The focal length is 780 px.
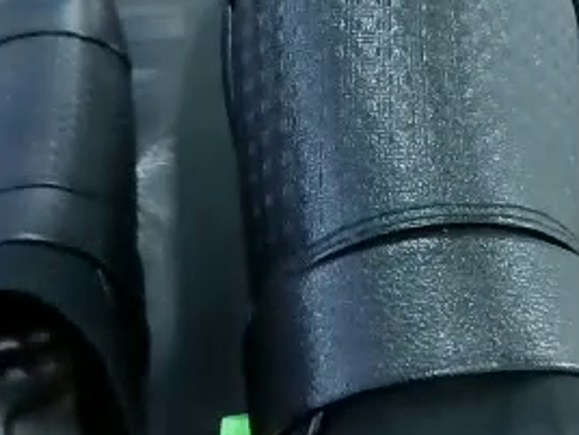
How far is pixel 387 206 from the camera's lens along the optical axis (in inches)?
4.53

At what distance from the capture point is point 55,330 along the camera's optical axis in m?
0.211

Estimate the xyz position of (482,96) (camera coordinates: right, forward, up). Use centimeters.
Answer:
(3.1, 12.3, 2.0)

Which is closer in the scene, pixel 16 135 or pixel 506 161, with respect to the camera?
pixel 506 161

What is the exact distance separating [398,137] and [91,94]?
0.537ft

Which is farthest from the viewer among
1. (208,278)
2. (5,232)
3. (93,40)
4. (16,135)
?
(208,278)

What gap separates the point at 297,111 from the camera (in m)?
0.128

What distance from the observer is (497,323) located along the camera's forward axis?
104 millimetres

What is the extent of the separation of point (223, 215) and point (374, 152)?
188 mm

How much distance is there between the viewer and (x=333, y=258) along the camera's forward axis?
0.115 metres

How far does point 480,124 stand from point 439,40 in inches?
0.63

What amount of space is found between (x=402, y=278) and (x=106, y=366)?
0.381 feet

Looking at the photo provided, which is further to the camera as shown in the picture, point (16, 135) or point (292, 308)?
point (16, 135)

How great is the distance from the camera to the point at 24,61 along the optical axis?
0.833 feet

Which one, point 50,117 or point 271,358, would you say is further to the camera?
point 50,117

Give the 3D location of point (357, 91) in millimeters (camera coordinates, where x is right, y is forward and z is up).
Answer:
(11, 123, 20)

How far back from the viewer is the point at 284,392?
0.110 m

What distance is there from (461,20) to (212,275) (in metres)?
0.190

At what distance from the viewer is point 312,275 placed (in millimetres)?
116

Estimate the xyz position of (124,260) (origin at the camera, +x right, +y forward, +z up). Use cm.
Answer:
(-4.9, 22.8, -1.3)

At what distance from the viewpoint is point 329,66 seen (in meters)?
0.127

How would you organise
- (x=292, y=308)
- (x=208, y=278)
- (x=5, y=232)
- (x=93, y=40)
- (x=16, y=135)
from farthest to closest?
1. (x=208, y=278)
2. (x=93, y=40)
3. (x=16, y=135)
4. (x=5, y=232)
5. (x=292, y=308)

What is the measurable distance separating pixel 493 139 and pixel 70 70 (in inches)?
7.00
